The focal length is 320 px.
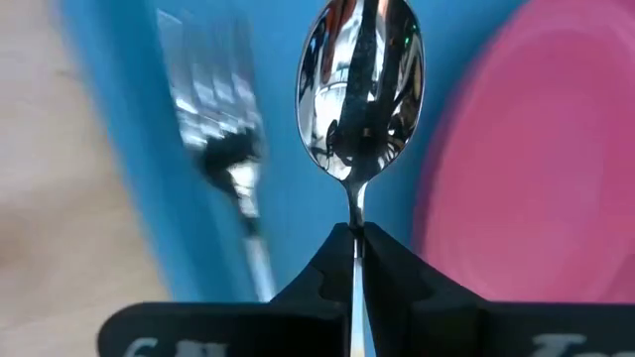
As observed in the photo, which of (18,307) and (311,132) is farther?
(18,307)

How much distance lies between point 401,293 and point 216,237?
9.9cm

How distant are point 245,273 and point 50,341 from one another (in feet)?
0.274

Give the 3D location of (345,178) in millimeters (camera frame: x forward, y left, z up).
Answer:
(102, -8, 1)

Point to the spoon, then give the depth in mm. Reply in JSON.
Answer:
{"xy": [359, 89], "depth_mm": 95}

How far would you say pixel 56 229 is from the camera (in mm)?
123

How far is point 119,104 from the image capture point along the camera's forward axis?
0.375 feet

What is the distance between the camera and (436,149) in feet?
0.510

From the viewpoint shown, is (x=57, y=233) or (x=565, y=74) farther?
(x=565, y=74)

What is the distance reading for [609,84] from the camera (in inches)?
8.25

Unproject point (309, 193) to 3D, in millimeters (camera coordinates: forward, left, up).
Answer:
(156, 5, -6)

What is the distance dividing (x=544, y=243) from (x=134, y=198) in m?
0.261

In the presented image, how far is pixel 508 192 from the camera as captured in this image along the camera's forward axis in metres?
0.203

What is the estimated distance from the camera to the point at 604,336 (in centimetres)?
3.5

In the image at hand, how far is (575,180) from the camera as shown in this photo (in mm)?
228

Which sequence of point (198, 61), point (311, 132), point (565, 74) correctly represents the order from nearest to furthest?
1. point (311, 132)
2. point (198, 61)
3. point (565, 74)

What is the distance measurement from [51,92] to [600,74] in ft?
0.957

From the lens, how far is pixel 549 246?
9.23 inches
